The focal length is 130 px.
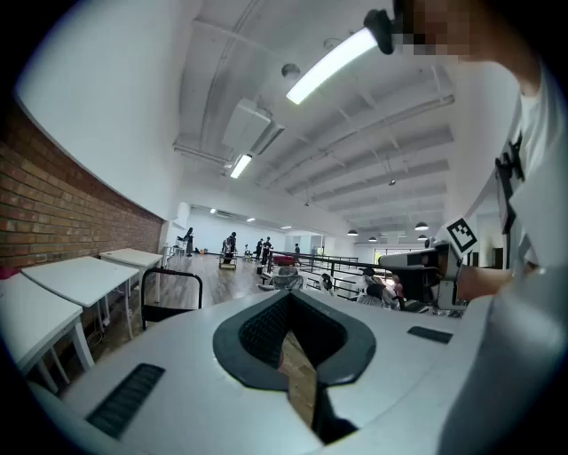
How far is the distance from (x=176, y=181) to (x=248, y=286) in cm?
336.8

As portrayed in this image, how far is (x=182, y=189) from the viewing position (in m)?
3.370

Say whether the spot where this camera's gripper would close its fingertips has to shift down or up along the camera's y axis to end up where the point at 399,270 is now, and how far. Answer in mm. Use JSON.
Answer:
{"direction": "down", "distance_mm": 28}

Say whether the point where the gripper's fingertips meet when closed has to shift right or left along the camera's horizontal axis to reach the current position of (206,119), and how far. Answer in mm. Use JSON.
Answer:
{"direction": "left", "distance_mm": 1439}

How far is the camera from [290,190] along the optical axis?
204.45 inches

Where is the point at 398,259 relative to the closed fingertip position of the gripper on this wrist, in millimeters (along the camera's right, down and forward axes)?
(186, 5, 80)

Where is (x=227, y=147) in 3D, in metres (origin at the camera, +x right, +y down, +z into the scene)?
(-1.380, -1.855, 2.773)

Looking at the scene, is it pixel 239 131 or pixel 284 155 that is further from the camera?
pixel 284 155

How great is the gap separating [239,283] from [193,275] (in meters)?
2.699

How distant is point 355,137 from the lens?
7.425 feet

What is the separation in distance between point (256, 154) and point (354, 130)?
1902mm

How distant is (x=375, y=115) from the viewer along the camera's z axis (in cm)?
162.1

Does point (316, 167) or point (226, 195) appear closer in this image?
point (316, 167)

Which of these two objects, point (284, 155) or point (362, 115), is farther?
point (284, 155)

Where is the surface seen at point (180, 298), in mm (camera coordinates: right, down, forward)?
(-1818, 1244, 1804)

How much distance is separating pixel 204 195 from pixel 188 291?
280.7cm

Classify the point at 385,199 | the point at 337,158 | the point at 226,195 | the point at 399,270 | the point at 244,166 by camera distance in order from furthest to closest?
the point at 385,199 > the point at 226,195 > the point at 337,158 > the point at 244,166 > the point at 399,270

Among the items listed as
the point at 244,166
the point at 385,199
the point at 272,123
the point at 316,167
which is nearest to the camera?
the point at 272,123

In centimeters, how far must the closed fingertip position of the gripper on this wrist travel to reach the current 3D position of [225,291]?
323.7

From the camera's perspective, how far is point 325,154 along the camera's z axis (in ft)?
9.236

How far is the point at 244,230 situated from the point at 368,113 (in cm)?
575.8

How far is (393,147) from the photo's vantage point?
2395 millimetres

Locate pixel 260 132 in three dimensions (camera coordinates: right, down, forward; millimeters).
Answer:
(-377, -1386, 1740)

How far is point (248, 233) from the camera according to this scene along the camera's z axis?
590.0 centimetres

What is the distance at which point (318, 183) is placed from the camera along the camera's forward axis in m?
4.214

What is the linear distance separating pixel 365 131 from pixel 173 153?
12.594 feet

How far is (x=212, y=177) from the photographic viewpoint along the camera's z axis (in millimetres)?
3894
